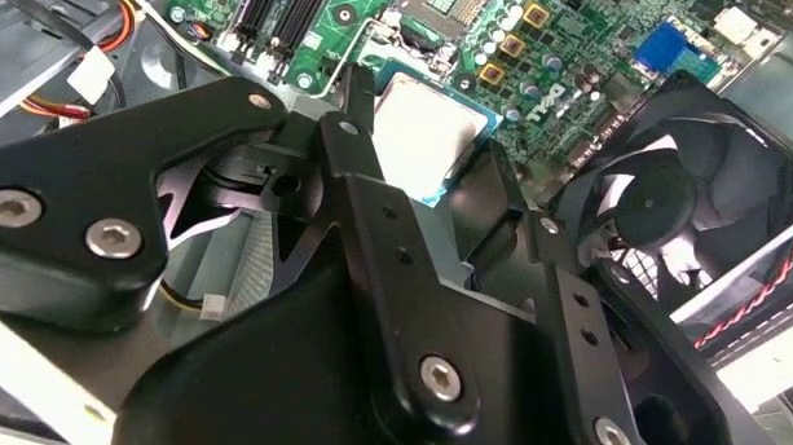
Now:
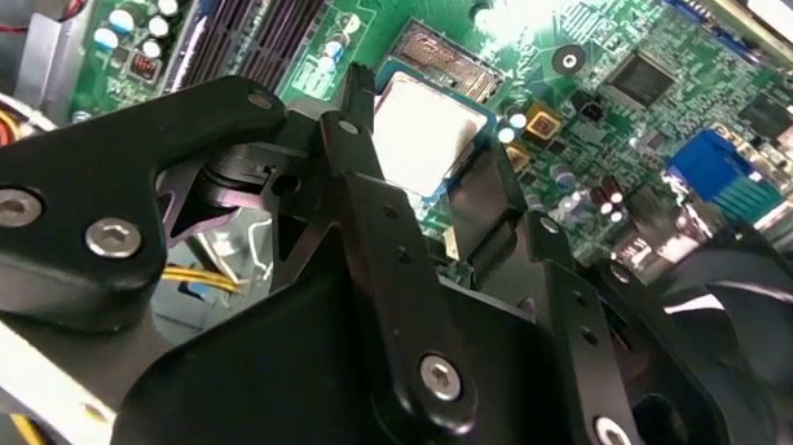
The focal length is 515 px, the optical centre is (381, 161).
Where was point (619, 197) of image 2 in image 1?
[597, 78]
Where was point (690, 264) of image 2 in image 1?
[646, 109]
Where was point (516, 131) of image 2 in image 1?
[515, 22]
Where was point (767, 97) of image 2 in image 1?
out of view
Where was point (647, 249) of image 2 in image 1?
hidden
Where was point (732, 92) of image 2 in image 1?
out of view
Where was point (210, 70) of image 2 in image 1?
out of view
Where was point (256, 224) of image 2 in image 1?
hidden
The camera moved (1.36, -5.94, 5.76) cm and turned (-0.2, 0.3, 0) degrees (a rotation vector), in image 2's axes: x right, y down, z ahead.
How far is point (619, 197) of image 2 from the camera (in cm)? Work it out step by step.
Same point in image 1: (597, 78)
Lens distortion: small
With the camera's turn undone = (597, 78) rotated by (0.2, -0.3, 0) degrees = (594, 76)
Parallax in y = 76 - 197 = -121 px
Pixels from centre = 76 - 161 = -85 px
Depth = (focal length * move down - pixels from centre * move ahead) / parallax = (515 * (-5.94) - (-85) * 5.76) / (-121) = (-3059.1 - (-489.6)) / (-121) = -2569.5 / (-121) = 21.2 cm
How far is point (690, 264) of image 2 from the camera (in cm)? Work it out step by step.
Same point in image 1: (646, 109)
Lens distortion: small
With the camera's turn undone = (646, 109) rotated by (0.2, -0.3, 0) degrees = (643, 107)
Parallax in y = 107 - 264 = -157 px
Pixels from centre = 107 - 161 = -54 px
Depth = (focal length * move down - pixels from centre * move ahead) / parallax = (515 * (-5.94) - (-54) * 5.76) / (-157) = (-3059.1 - (-311.04)) / (-157) = -2748.06 / (-157) = 17.5 cm
